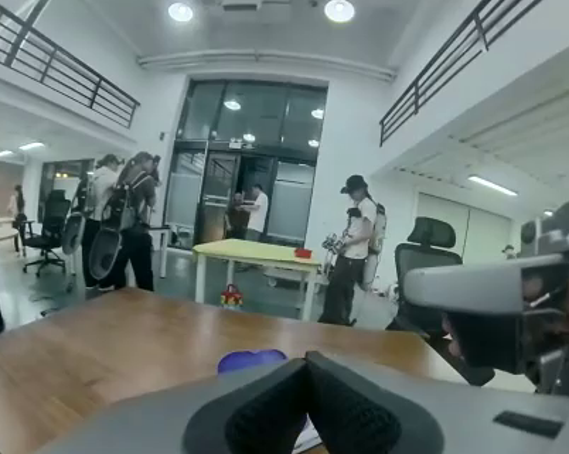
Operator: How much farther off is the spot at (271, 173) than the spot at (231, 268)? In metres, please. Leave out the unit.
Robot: 2.3
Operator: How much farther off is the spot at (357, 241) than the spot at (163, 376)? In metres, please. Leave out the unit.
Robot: 1.5
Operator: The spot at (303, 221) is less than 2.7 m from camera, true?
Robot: No.
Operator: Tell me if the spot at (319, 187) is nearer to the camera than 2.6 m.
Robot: No.
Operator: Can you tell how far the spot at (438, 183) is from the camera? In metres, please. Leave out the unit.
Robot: 4.3
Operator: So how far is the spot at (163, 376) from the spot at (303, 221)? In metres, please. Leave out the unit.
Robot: 4.5
